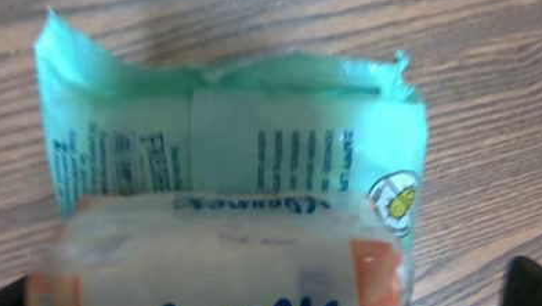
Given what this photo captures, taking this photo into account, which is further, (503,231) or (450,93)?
(503,231)

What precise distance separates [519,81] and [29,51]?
8.27 inches

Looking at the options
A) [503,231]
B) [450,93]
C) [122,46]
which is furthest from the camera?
[503,231]

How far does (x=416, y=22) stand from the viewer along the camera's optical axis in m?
0.189

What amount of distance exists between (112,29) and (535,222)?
216 millimetres

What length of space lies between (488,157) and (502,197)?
0.022m

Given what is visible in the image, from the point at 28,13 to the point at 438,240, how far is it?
0.668 ft

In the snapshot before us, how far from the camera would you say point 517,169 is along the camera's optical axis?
0.212 m

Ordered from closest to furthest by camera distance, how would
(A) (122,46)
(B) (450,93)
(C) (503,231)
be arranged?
(A) (122,46), (B) (450,93), (C) (503,231)

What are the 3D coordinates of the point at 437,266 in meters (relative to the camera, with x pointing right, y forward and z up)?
(0.081, 0.220, -0.055)

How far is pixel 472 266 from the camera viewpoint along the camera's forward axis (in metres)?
0.222

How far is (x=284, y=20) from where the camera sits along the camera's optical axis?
0.182m

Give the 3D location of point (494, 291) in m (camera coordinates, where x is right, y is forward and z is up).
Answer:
(0.043, 0.087, -0.027)

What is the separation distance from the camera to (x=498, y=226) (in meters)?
0.219

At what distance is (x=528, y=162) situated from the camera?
0.695 ft

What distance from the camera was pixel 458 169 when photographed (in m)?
0.208

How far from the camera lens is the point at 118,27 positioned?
176mm

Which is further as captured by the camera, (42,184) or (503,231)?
(503,231)

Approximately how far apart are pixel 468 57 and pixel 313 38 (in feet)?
0.234

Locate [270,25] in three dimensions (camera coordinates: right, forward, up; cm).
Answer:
(0.0, 18.2, 5.2)

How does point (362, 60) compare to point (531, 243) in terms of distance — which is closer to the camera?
point (362, 60)

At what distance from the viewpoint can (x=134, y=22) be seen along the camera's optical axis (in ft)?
0.578

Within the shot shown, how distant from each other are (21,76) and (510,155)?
217mm
